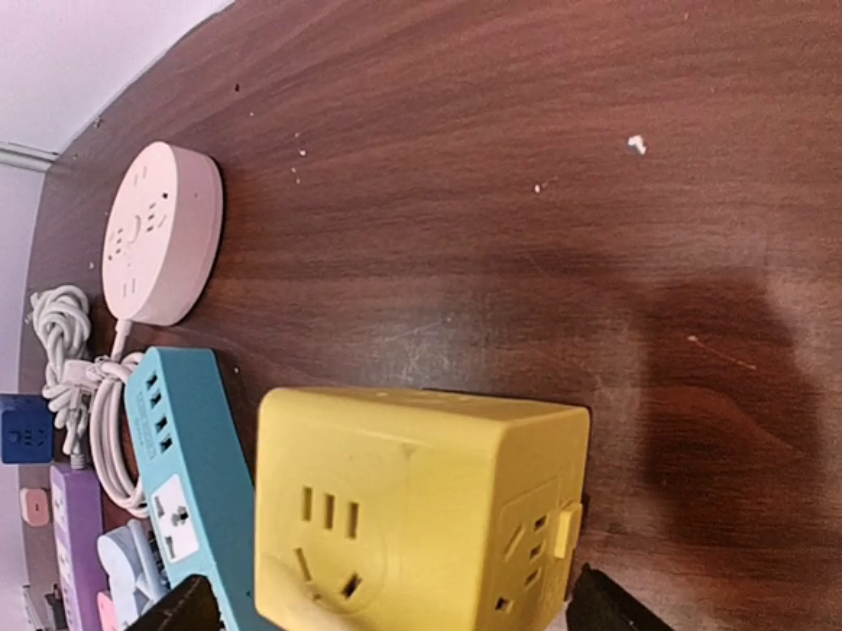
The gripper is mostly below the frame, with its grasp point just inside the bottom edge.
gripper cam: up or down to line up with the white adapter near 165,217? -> up
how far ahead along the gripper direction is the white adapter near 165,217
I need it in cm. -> 15.8
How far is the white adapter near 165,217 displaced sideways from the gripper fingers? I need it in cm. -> left by 10.8
